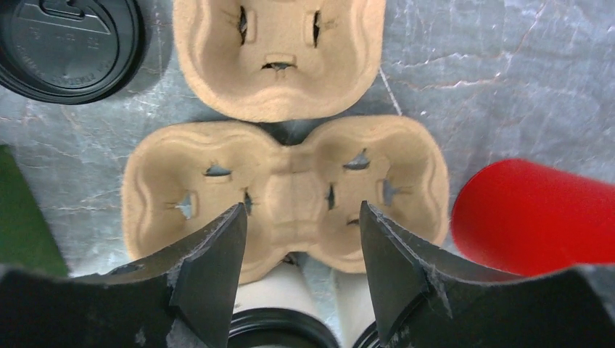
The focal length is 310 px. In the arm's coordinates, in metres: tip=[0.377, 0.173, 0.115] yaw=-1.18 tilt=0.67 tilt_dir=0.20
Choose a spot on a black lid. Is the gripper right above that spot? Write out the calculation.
Black lid: at (71, 40)
Where the gripper would land: (289, 178)
Gap right in the image ≈ -0.132 m
Gap up in the image ≈ 0.088 m
Image right, in the arm's axes = (cos(yaw), sin(yaw)) = (cos(-1.18), sin(-1.18)) = (0.381, -0.925)
Image up, in the arm's axes = (-sin(yaw), cos(yaw)) = (0.925, 0.381)
Move = gap right * image right + gap up * image up = -0.132 * (0.381, -0.925) + 0.088 * (0.925, 0.381) = (0.031, 0.156) m
New position = tip + move = (0.377, 0.173) + (0.031, 0.156) = (0.408, 0.329) m
Distance to move = sqrt(0.031^2 + 0.156^2) = 0.159 m
Lined up (within 0.02 m)? 0.159 >= 0.02, so no
